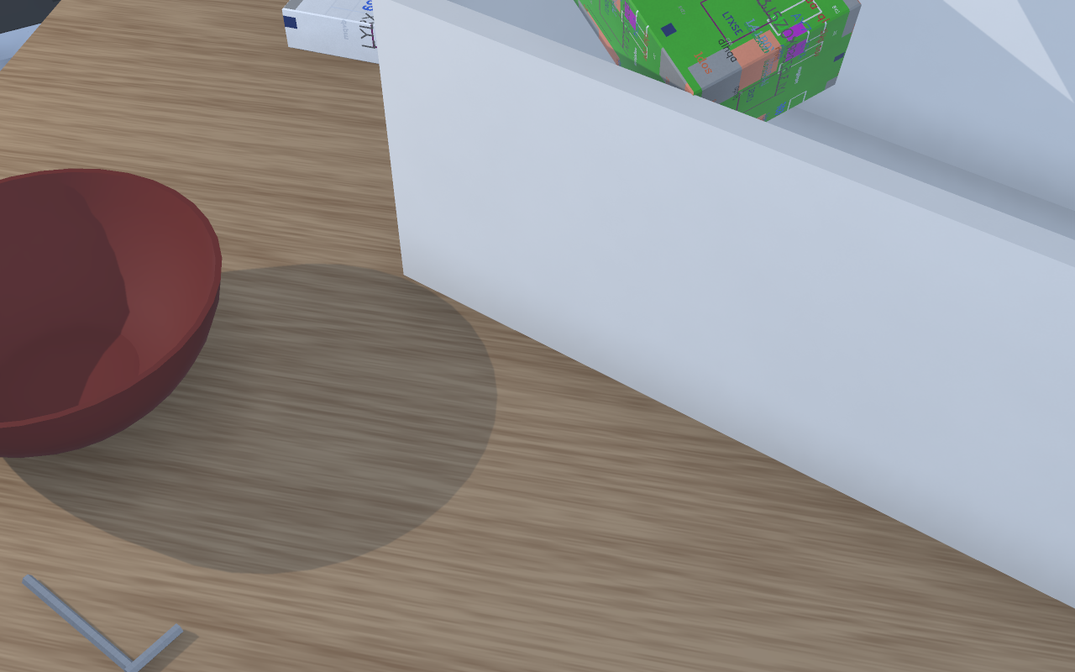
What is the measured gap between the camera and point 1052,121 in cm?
71.2

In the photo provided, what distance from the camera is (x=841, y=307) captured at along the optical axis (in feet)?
1.765

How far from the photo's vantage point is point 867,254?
513 millimetres

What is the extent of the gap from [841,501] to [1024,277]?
16.3 cm

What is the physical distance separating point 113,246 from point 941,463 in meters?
0.419

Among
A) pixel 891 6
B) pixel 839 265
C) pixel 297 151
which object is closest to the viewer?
pixel 839 265

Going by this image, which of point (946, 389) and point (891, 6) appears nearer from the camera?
point (946, 389)

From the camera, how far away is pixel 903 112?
2.509 ft

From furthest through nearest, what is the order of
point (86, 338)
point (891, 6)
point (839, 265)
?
point (891, 6)
point (86, 338)
point (839, 265)

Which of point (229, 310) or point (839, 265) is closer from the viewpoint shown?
point (839, 265)

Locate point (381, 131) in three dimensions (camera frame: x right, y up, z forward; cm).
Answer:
(-9.3, 12.2, 80.1)

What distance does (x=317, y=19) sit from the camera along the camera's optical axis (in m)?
0.841

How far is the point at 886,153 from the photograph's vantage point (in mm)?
775

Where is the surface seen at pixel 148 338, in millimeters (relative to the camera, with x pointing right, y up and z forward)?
(-196, -1, 674)

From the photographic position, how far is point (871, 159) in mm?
772

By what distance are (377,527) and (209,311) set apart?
0.123m

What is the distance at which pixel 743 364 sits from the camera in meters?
0.594

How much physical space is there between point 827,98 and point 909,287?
306 mm

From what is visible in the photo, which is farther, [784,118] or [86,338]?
[784,118]

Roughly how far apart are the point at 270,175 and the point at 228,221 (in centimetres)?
4.4

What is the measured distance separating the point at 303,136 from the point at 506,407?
25.0 centimetres

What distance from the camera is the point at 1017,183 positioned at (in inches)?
29.46

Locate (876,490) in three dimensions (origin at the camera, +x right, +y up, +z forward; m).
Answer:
(0.150, -0.068, 0.593)
